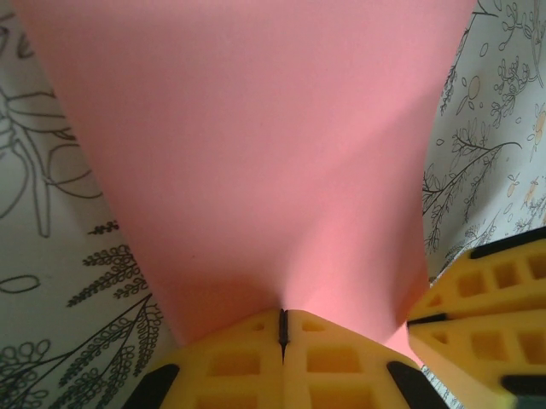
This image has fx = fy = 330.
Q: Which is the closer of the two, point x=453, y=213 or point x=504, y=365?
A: point x=504, y=365
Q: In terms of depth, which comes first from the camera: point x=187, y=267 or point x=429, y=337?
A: It's point x=187, y=267.
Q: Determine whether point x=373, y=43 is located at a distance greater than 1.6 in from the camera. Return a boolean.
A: True
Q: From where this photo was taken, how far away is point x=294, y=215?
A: Roughly 3.4 in.
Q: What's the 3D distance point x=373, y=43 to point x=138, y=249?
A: Roughly 3.0 in.
